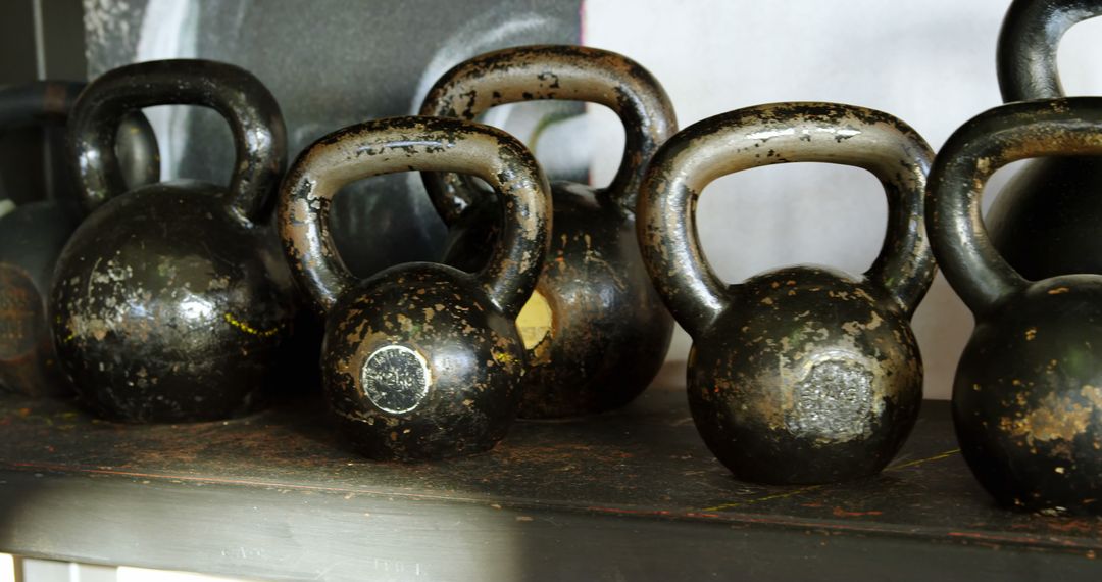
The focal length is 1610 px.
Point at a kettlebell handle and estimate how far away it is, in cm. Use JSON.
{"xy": [768, 149], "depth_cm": 89.0}
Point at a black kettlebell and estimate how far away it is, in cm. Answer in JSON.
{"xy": [794, 321], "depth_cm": 86.3}
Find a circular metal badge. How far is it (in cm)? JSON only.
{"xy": [396, 378], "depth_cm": 91.5}
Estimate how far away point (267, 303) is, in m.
1.06
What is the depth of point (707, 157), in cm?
89.4
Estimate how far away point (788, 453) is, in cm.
86.2
